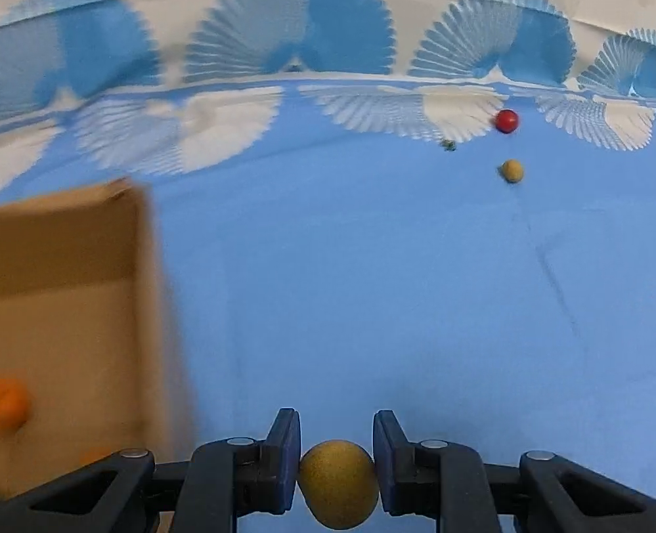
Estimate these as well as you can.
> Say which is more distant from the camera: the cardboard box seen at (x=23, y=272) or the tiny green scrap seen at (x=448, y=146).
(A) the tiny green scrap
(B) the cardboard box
A
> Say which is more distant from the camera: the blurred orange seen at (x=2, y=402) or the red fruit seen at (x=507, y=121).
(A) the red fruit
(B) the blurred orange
A
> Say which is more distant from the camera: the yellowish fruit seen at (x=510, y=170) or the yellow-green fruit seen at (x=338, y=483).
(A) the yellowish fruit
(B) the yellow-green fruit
A
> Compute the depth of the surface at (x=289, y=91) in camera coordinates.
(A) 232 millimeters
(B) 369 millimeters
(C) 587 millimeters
C
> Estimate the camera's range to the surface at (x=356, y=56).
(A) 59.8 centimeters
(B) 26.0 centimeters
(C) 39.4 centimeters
A
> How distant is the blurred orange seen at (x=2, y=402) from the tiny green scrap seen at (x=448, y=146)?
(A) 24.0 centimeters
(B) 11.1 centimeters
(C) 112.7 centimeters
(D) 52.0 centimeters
D
